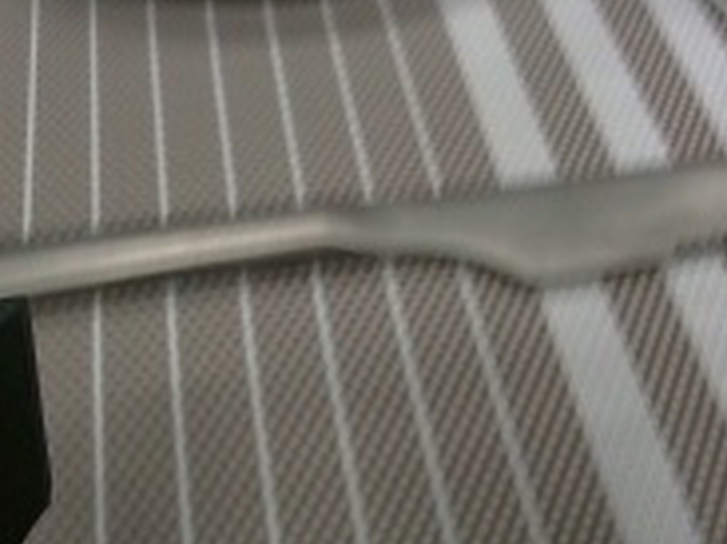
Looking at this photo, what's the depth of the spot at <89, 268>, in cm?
14.9 cm
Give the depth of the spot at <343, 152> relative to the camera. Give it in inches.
6.7 in
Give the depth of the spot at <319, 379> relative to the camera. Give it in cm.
14.2 cm
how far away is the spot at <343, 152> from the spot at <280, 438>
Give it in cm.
6.0 cm
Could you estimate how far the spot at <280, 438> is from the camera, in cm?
13.6 cm
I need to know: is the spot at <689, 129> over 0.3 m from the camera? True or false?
false
